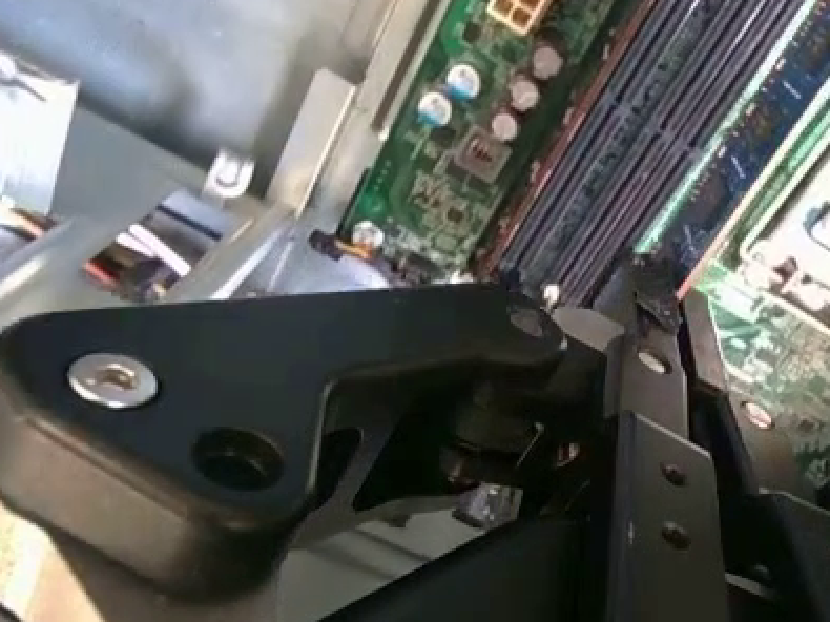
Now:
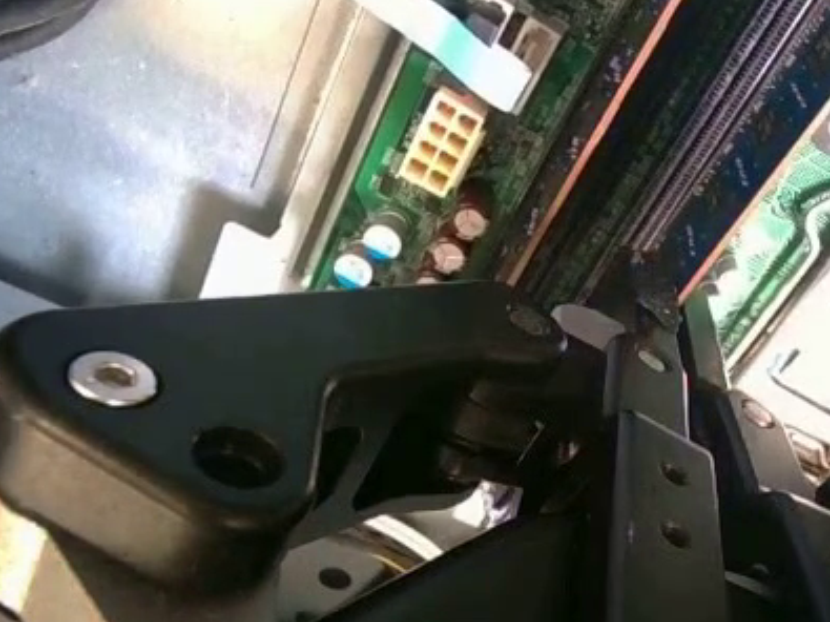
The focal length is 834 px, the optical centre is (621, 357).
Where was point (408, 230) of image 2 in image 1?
[485, 77]
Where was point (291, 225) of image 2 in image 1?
[375, 76]
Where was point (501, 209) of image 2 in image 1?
[569, 58]
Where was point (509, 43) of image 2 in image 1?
out of view
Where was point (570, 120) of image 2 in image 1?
out of view
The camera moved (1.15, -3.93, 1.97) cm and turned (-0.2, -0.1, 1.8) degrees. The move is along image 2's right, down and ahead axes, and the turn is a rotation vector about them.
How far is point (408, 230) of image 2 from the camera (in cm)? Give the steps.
Same point in image 1: (485, 77)
Lens distortion: small
Without the rotation = (485, 77) rotated by (0.2, 0.1, -1.8) degrees = (478, 78)
Shift in y = 78 - 230 = -152 px
Pixels from centre = 78 - 357 = -279 px
Depth = (focal length * move down - pixels from centre * move ahead) / shift = (834 * (-3.93) - (-279) * 1.97) / (-152) = (-3277.62 - (-549.63)) / (-152) = -2727.99 / (-152) = 17.9 cm
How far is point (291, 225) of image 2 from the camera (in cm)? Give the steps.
Same point in image 1: (375, 76)
Lens distortion: small
Without the rotation = (375, 76) rotated by (0.2, 0.1, -1.8) degrees = (368, 81)
Shift in y = 81 - 225 = -144 px
Pixels from centre = 81 - 357 = -276 px
Depth = (focal length * move down - pixels from centre * move ahead) / shift = (834 * (-3.93) - (-276) * 1.97) / (-144) = (-3277.62 - (-543.72)) / (-144) = -2733.9 / (-144) = 19.0 cm
